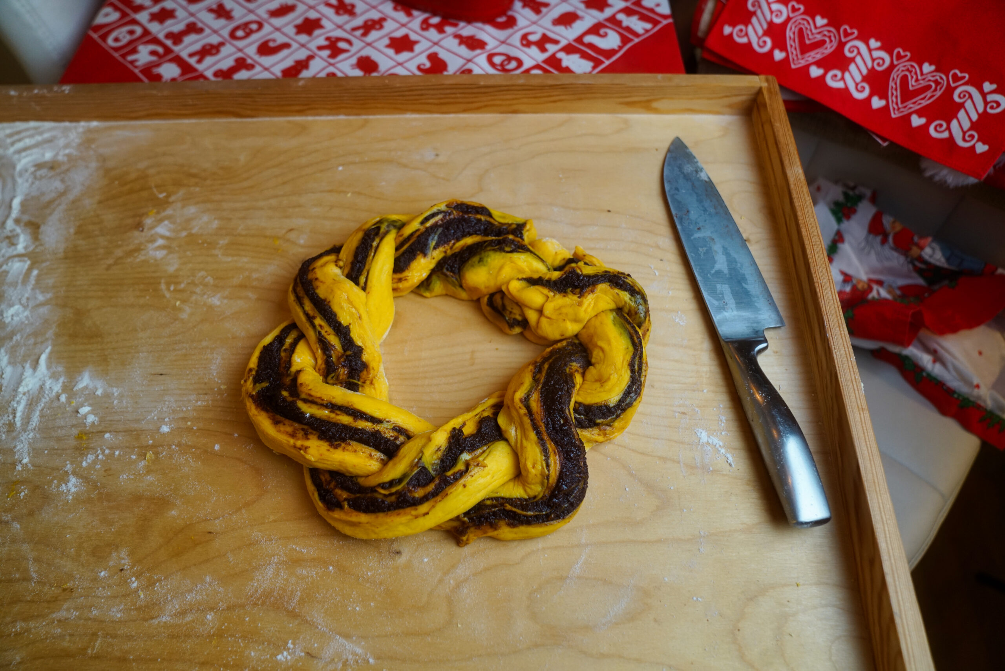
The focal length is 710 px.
Question: How far into the scene is the shiny metal blade at (718,250), counting from the camera?
a) 598 millimetres
b) 1292 millimetres
Answer: a)

Question: Please give distance of the kitchen knife at (742,328) from the shiny metal blade at (718,250).
a) 542 millimetres
b) 142 millimetres
c) 73 millimetres
d) 278 millimetres
Answer: c)

Question: Tell me: the braided dough wreath or the kitchen knife, which is nearer the camera?
a) the braided dough wreath
b) the kitchen knife
Answer: a)

